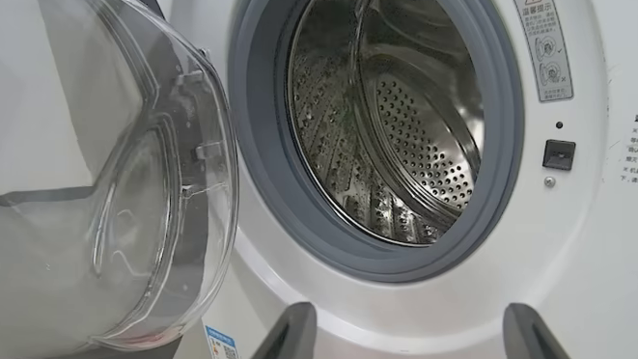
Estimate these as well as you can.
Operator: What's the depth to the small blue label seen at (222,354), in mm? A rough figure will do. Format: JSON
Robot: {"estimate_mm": 711}
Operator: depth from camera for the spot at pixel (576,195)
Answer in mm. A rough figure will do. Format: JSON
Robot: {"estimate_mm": 336}
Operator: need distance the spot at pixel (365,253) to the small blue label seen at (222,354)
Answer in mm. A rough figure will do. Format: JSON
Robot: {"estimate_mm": 340}
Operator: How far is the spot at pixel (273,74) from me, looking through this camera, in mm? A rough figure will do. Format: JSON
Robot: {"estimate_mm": 562}
